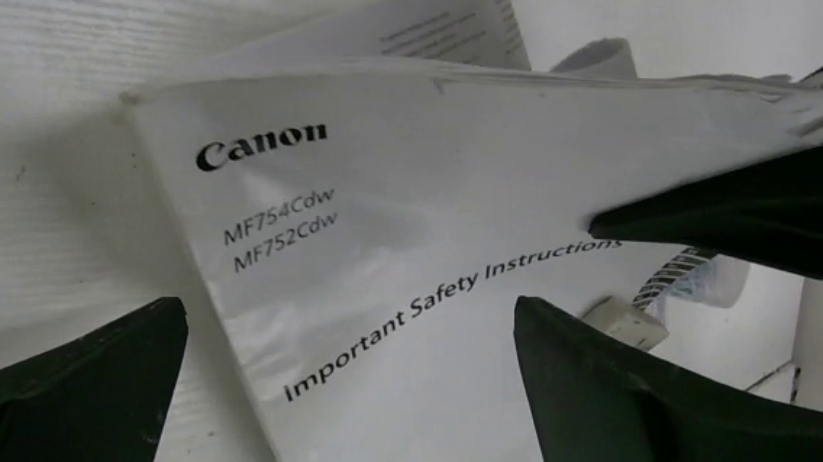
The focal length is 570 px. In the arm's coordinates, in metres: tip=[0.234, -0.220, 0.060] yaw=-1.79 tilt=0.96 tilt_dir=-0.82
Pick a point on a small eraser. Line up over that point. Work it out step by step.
Small eraser: pixel (613, 317)
Spot straight below the gripper: (247, 276)
Error right in the image ≈ 0.147 m
Error up in the image ≈ -0.030 m
Image right, in the arm's axes = (cos(yaw), sin(yaw)) = (cos(-1.79), sin(-1.79)) = (-0.217, -0.976)
Image up, in the arm's axes = (-sin(yaw), cos(yaw)) = (0.976, -0.217)
Move = error right × image right + error up × image up = 0.147 × (-0.217, -0.976) + (-0.030) × (0.976, -0.217) = (-0.061, -0.137) m
Goal = tip + move = (0.234, -0.220) + (-0.061, -0.137) = (0.173, -0.357) m
Length of the move = √((-0.061)² + (-0.137)²) = 0.150 m
Lined up before moving (within 0.02 m)? 0.150 ≥ 0.02, so no
